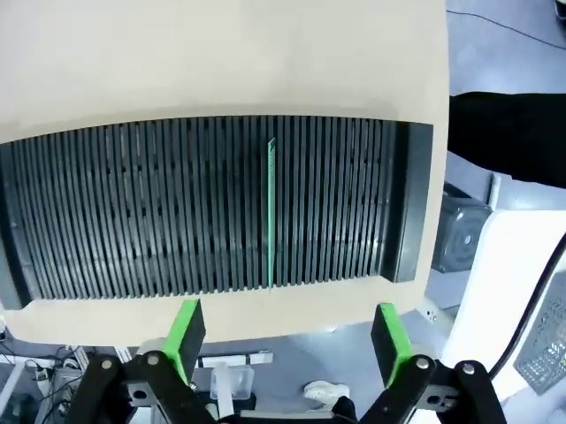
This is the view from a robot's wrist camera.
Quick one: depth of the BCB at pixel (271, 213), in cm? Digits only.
31.0
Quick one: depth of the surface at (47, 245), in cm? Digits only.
26.3
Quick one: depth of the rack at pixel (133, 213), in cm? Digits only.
27.9
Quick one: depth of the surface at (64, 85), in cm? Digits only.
24.2
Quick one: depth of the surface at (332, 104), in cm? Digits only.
31.1
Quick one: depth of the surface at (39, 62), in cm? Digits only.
22.5
